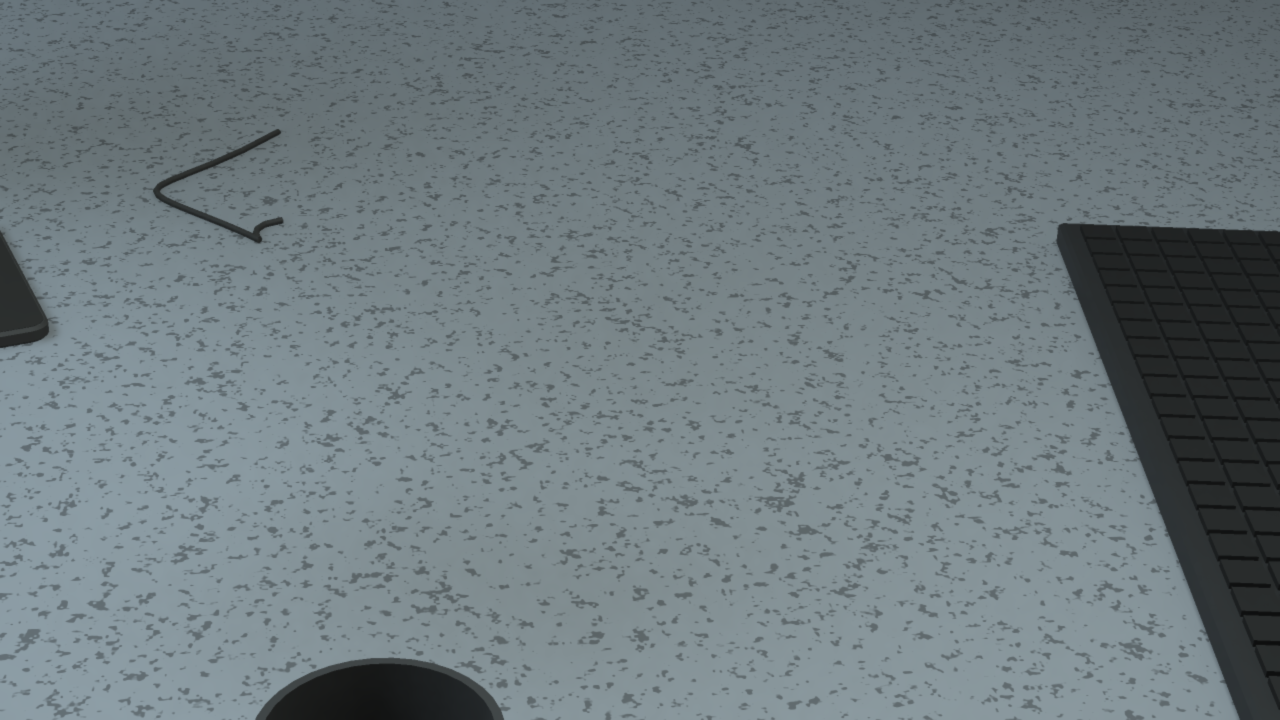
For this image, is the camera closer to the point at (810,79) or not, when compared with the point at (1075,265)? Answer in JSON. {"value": false}
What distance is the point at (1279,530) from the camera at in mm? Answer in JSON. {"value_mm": 828}
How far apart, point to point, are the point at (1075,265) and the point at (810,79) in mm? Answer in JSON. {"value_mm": 321}
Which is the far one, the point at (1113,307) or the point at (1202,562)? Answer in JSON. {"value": "point at (1113,307)"}
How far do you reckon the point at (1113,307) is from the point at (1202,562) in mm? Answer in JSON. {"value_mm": 225}
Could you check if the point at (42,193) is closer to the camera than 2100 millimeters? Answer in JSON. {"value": true}
